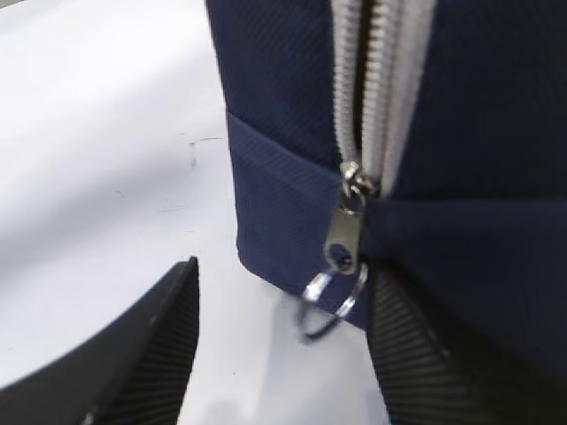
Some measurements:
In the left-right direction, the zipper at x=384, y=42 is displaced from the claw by 0.02 m to the right.
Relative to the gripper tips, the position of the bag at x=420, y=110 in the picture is higher.
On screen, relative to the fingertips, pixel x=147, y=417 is lower.
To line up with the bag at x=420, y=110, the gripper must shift right.
